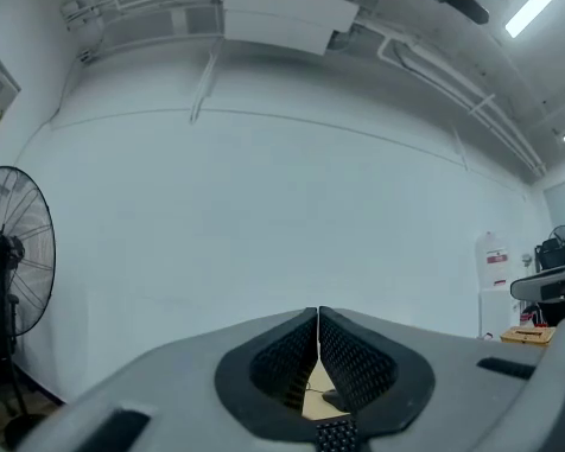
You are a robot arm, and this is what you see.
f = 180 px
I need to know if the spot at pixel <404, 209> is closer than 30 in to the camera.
no
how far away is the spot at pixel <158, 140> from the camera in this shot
95.1 cm, roughly.
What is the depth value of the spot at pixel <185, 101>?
The depth is 103.6 cm.
